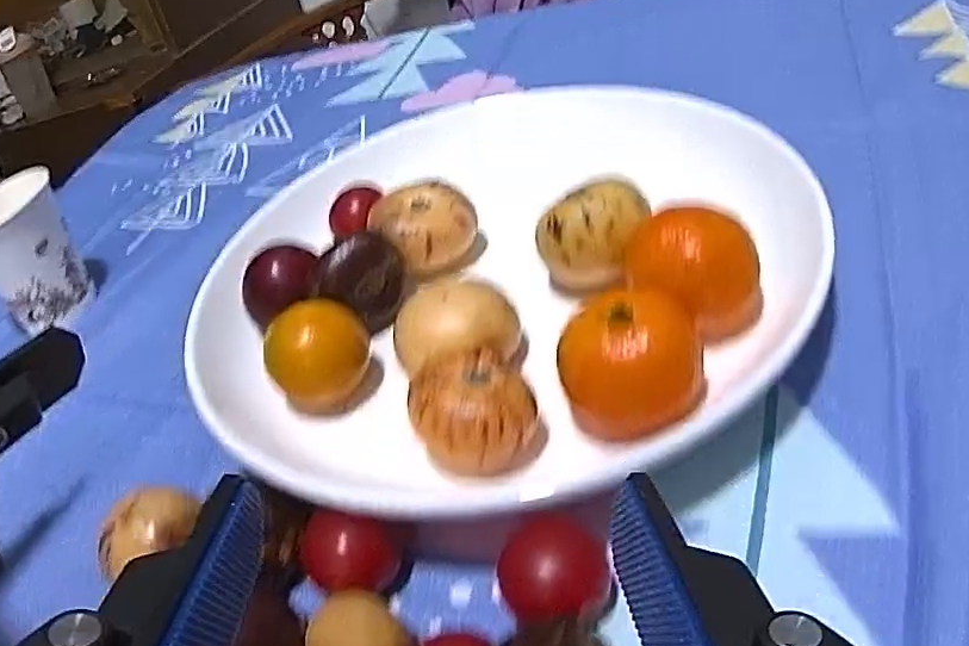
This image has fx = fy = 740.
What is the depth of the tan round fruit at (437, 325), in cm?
25.5
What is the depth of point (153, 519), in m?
0.216
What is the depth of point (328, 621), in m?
0.182
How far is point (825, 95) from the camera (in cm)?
36.2
